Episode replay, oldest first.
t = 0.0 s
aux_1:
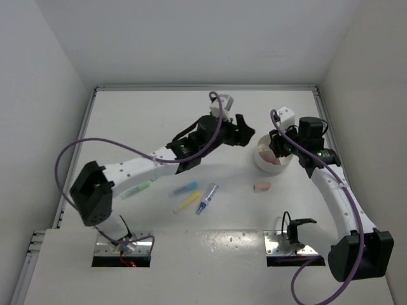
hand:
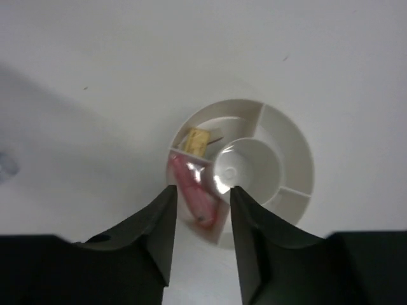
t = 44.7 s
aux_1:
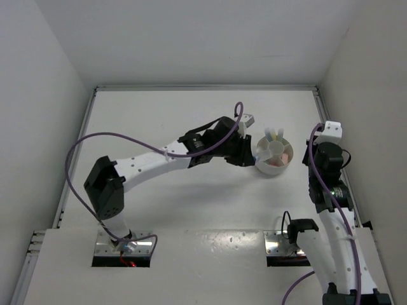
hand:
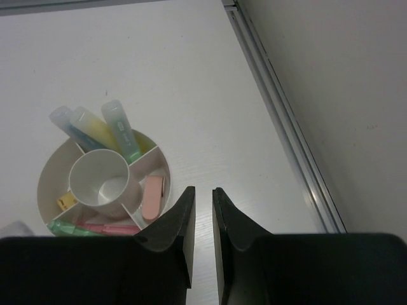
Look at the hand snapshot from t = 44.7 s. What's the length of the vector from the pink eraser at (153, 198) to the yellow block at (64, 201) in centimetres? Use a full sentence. The Euclidean distance from the pink eraser at (153, 198) to the yellow block at (64, 201) measures 10.8 cm.
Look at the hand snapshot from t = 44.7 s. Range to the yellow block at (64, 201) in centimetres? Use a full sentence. The picture puts the yellow block at (64, 201) at a depth of 30.0 cm.
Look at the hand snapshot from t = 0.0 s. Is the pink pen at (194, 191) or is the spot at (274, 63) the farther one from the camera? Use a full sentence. Of the pink pen at (194, 191) and the spot at (274, 63), the more distant from the viewpoint is the spot at (274, 63).
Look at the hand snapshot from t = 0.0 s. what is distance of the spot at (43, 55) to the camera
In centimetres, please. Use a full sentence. Relative to the camera, the spot at (43, 55) sits at a depth of 31.9 cm.
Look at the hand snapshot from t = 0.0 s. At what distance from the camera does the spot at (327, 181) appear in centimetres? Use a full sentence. The camera sees the spot at (327, 181) at a depth of 34.7 cm.
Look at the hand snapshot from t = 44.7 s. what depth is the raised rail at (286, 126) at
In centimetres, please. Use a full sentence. Relative to the camera, the raised rail at (286, 126) sits at a depth of 45.6 cm.
